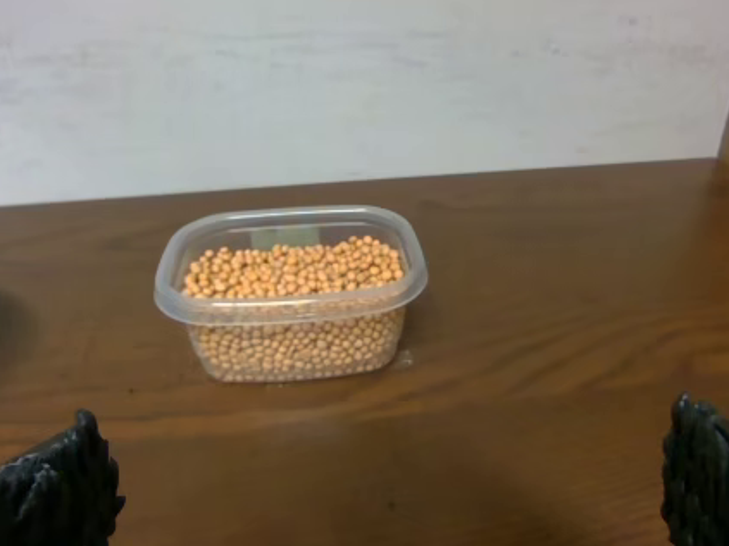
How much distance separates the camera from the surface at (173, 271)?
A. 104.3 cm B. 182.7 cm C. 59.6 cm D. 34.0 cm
D
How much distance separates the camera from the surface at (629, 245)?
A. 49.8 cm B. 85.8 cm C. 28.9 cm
A
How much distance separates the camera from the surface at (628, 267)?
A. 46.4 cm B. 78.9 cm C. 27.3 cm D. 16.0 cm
A
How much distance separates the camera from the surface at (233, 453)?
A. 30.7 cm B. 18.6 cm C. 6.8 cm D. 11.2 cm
A
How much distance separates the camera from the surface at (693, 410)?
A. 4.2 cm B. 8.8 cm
B
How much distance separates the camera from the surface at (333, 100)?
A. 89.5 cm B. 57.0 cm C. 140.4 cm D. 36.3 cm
B
